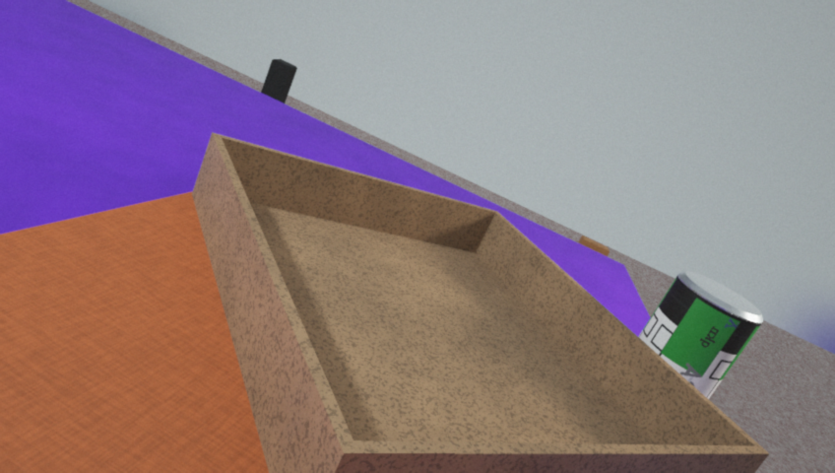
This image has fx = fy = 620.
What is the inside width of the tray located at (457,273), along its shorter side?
0.295m

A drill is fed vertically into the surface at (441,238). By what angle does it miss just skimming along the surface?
1 degree

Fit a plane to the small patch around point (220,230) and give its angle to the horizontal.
90 degrees

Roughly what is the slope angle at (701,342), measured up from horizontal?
90 degrees

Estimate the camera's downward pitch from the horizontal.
19 degrees

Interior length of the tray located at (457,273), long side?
0.336m

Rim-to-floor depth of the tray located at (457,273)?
0.050m

